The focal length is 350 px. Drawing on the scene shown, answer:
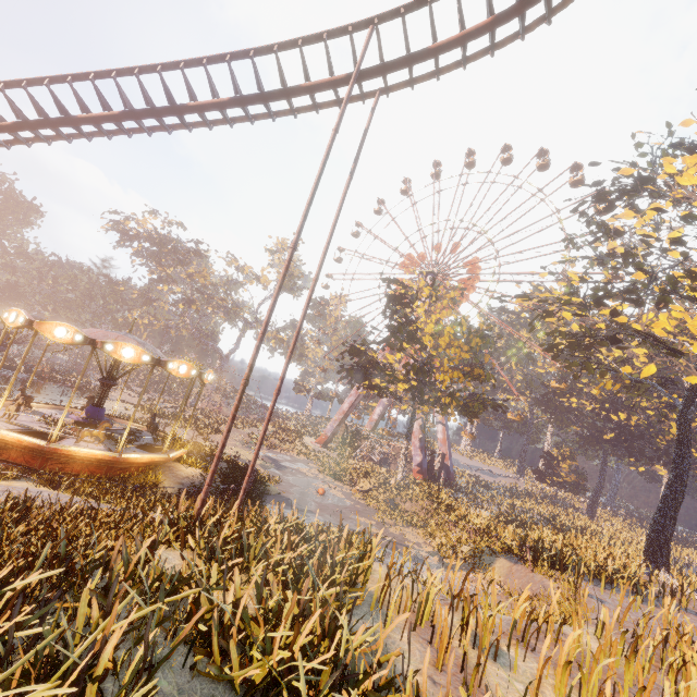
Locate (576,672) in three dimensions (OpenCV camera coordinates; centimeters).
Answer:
(488, 694, 746)

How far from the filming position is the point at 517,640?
6.76 meters

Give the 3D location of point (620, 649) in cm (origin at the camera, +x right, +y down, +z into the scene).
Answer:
(641, 710, 822)

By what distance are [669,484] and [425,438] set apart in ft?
69.0

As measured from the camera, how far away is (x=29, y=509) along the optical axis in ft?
21.8

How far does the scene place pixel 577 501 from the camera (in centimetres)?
6088

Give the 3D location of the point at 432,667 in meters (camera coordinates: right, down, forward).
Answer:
(1.49, 5.63, 6.16)

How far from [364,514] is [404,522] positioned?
2.67 metres

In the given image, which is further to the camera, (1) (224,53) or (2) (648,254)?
(2) (648,254)

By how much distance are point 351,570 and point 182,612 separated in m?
3.85

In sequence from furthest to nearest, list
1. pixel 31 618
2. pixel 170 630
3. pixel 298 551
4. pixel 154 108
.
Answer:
pixel 154 108 > pixel 298 551 > pixel 170 630 > pixel 31 618

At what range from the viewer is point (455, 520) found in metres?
22.1

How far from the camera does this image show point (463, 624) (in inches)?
294

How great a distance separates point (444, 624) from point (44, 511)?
27.5ft

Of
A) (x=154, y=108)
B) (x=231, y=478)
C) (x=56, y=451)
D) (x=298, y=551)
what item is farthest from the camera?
(x=231, y=478)

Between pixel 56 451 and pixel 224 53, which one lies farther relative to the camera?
pixel 224 53

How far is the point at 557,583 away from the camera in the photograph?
1364 cm

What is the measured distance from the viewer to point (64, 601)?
4.81 metres

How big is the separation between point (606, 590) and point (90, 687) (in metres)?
18.9

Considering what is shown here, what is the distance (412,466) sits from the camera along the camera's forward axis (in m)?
41.3

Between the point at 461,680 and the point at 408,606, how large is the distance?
187cm

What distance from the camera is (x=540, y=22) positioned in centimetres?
1168

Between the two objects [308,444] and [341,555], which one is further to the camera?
[308,444]
